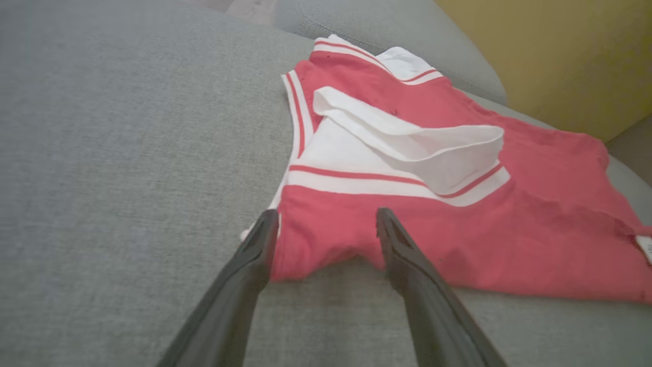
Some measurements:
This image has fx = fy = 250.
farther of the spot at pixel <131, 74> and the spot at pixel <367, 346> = the spot at pixel <131, 74>
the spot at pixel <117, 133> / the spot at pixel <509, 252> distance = 0.24 meters
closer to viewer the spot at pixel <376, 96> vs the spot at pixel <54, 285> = the spot at pixel <54, 285>
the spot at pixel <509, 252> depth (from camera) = 0.15 meters
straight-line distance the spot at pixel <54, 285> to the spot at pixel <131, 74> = 0.14 meters
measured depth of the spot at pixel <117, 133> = 0.13 meters
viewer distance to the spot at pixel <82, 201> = 0.11 meters
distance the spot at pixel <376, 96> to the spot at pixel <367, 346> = 0.19 meters
